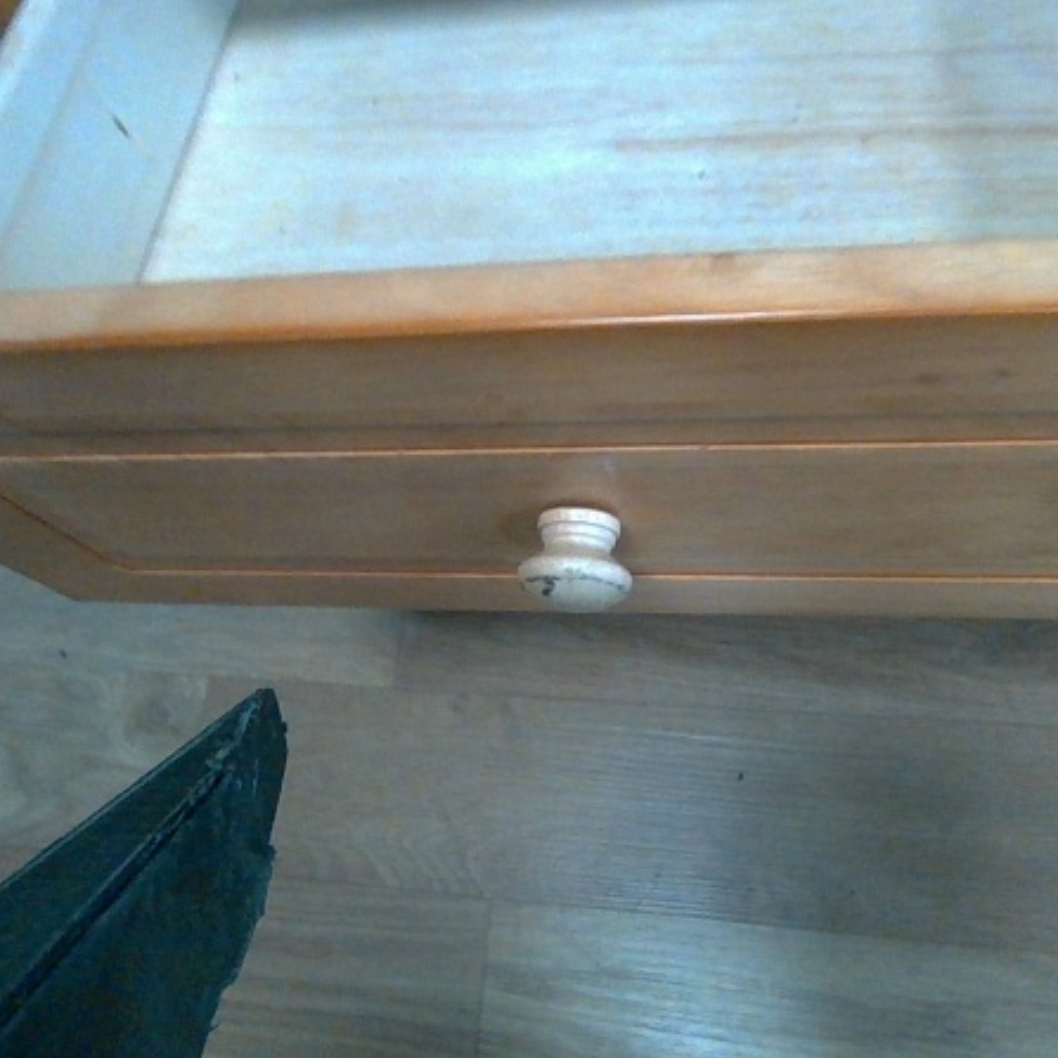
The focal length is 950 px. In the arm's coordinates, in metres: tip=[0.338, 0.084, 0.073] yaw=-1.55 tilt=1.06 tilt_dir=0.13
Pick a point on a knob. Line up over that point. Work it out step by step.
Knob: at (573, 573)
Where the gripper would land: (761, 969)
Error right in the image ≈ -0.026 m
Error up in the image ≈ 0.057 m
Image right, in the arm's axes = (cos(yaw), sin(yaw)) = (cos(-1.55), sin(-1.55)) = (0.021, -1.000)
Image up, in the arm's axes = (-sin(yaw), cos(yaw)) = (1.000, 0.021)
Move = error right × image right + error up × image up = -0.026 × (0.021, -1.000) + 0.057 × (1.000, 0.021) = (0.056, 0.027) m
New position = tip + move = (0.338, 0.084) + (0.056, 0.027) = (0.394, 0.111) m
Length of the move = √(0.056² + 0.027²) = 0.062 m
Lined up before moving (within 0.02 m)? 0.062 ≥ 0.02, so no
